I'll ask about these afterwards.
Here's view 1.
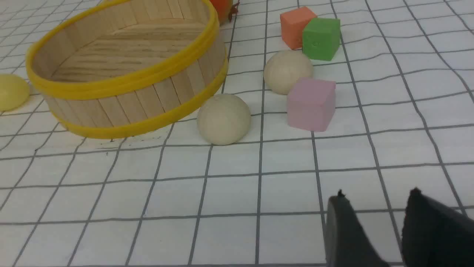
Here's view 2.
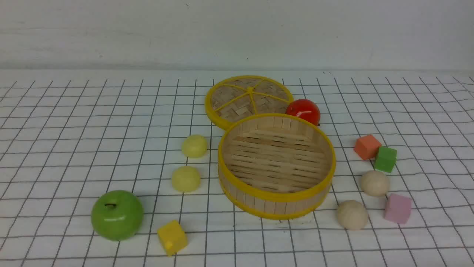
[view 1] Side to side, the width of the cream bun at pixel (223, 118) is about 2.1 inches.
